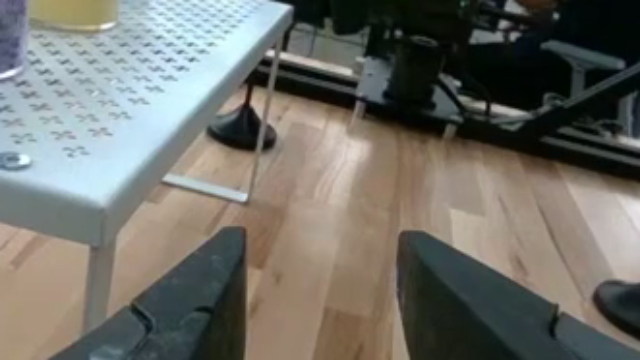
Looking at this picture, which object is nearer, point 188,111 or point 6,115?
point 6,115

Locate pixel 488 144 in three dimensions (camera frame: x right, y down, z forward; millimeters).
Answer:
(206, -45, 792)

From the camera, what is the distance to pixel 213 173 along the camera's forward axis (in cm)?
54.5

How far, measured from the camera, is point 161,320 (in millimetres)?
71

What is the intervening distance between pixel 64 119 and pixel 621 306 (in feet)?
1.43

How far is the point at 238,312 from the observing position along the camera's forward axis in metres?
0.09

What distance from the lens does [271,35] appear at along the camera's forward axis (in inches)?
14.97

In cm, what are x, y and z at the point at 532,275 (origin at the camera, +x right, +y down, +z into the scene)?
(16.8, 7.6, 51.5)

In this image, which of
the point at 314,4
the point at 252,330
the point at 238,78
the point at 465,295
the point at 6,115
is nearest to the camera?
the point at 465,295

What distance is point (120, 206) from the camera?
169mm

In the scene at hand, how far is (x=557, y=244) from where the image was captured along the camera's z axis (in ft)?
1.90

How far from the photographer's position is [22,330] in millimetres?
317

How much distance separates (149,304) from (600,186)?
755 mm

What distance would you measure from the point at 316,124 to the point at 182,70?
1.463 ft

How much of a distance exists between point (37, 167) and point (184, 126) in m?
0.06

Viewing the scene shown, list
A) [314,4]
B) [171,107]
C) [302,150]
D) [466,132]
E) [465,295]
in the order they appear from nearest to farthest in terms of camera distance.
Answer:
[465,295], [171,107], [314,4], [302,150], [466,132]

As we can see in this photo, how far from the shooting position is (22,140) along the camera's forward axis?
0.592 ft

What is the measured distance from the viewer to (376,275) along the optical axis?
455 millimetres

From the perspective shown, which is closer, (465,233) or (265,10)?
(265,10)

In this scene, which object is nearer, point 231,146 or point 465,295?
point 465,295

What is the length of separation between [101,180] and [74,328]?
0.628 ft

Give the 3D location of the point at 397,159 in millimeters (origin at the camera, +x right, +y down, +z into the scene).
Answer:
(80, -22, 672)

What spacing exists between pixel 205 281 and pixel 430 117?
72.3 cm
